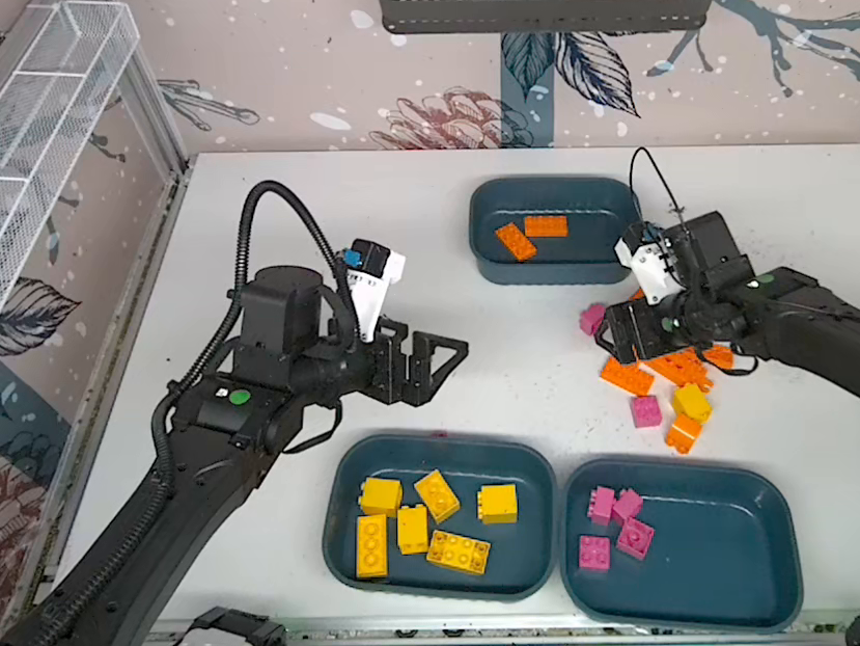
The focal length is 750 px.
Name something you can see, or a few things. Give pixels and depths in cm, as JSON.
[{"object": "yellow long lego brick", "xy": [371, 531], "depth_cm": 85.1}, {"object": "yellow flat lego brick", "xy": [433, 489], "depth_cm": 87.6}, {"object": "yellow small lego brick", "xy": [693, 402], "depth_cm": 93.8}, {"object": "yellow square lego brick", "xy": [497, 503], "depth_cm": 85.1}, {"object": "yellow tall lego brick", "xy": [413, 520], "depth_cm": 83.5}]
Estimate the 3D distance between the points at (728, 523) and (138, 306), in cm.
86.9
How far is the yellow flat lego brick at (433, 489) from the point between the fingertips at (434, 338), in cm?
20.4
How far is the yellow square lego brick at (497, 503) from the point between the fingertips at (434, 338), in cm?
21.3
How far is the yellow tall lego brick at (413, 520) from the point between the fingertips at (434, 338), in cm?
21.3
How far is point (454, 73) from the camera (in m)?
1.19
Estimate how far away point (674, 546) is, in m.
0.83
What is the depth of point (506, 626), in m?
0.81
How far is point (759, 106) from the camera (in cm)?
124.4
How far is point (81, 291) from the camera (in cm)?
104.7
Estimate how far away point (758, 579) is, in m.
0.82
